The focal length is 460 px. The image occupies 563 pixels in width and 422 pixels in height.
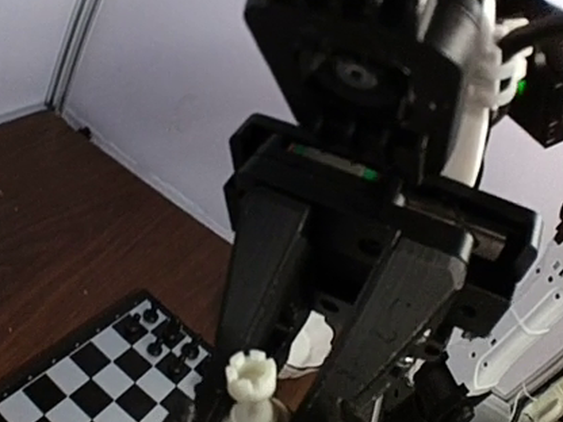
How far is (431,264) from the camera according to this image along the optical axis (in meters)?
0.110

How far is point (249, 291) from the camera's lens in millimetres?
117

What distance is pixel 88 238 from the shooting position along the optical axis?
55.3 centimetres

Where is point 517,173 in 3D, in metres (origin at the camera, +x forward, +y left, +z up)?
(0.597, -0.340, 0.050)

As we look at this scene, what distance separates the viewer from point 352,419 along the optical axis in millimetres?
85

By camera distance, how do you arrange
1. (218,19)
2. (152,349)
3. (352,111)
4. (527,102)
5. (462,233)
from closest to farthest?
1. (352,111)
2. (462,233)
3. (527,102)
4. (152,349)
5. (218,19)

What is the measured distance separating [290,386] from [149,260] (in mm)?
244

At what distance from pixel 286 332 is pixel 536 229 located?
84 millimetres

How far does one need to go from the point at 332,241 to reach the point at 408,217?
2.4 centimetres

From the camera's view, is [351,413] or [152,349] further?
[152,349]

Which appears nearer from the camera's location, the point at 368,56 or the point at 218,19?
the point at 368,56

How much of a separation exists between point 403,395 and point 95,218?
1.565 ft

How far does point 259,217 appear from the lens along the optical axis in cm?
12.4

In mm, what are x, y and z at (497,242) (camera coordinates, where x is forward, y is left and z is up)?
(122, -62, -10)

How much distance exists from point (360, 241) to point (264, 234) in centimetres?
2.8

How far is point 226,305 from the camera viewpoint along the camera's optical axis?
117mm

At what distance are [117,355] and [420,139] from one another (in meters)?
0.429

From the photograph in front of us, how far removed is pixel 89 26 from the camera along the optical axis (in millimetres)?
700

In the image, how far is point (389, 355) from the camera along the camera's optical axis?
106 millimetres

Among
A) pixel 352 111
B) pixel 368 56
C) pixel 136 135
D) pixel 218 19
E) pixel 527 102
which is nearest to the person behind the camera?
pixel 368 56

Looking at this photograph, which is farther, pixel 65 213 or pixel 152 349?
pixel 65 213

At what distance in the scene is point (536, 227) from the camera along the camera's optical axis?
118 mm

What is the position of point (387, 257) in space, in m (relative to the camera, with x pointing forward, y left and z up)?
(0.114, -0.027, -0.012)
